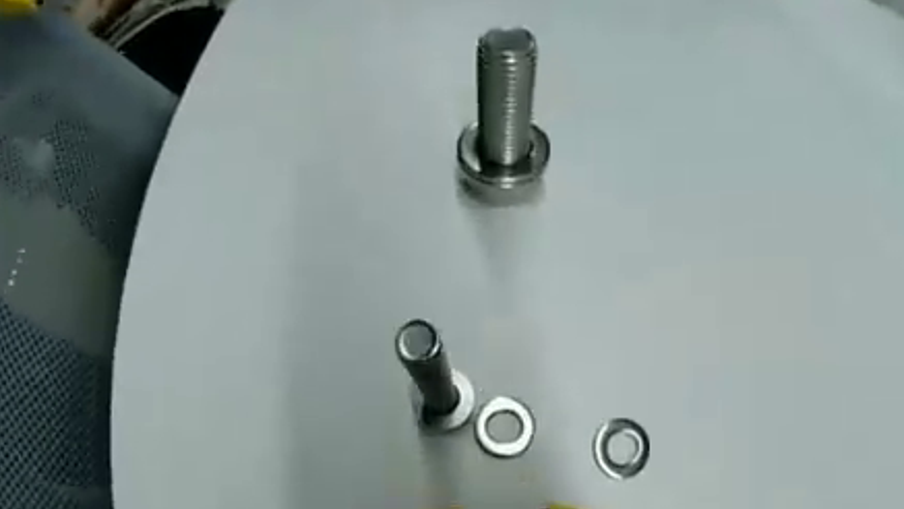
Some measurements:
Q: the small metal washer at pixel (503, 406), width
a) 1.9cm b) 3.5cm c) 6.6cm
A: a
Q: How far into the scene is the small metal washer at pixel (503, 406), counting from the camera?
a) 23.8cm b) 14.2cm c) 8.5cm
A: b
